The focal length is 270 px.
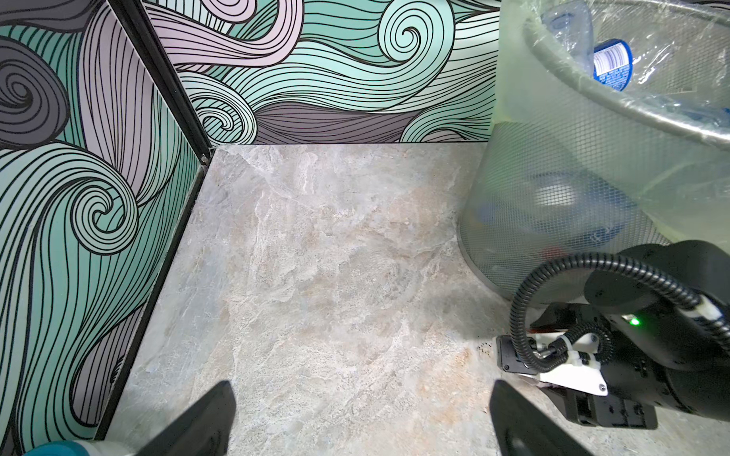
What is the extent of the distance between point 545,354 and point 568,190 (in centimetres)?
14.1

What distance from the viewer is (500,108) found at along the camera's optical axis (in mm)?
281

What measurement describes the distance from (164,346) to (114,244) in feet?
0.523

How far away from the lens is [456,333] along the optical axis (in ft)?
1.205

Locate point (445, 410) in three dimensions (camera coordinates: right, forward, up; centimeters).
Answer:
(9.7, 31.8, -20.7)

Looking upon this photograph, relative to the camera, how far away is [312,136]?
1.958 feet

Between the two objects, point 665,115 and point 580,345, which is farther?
point 580,345

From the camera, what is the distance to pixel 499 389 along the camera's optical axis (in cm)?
8.9

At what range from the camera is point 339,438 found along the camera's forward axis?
0.984 ft

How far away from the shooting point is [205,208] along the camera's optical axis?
0.474 meters

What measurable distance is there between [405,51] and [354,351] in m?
0.484

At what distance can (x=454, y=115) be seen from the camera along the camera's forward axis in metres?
0.587

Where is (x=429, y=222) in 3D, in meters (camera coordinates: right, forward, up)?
(0.114, 0.472, 0.008)

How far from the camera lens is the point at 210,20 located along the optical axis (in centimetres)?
44.5

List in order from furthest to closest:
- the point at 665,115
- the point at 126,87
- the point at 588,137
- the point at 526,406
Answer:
the point at 126,87
the point at 588,137
the point at 665,115
the point at 526,406

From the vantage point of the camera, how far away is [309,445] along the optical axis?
296 millimetres

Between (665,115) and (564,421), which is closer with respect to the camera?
(665,115)

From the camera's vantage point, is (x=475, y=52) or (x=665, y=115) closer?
(x=665, y=115)

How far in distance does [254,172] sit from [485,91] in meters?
0.493

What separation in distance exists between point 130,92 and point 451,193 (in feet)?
1.824

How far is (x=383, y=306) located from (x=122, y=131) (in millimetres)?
461

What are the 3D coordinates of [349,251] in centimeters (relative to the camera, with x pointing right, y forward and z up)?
(-2.5, 43.4, -3.7)

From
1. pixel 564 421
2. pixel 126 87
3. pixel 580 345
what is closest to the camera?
pixel 580 345
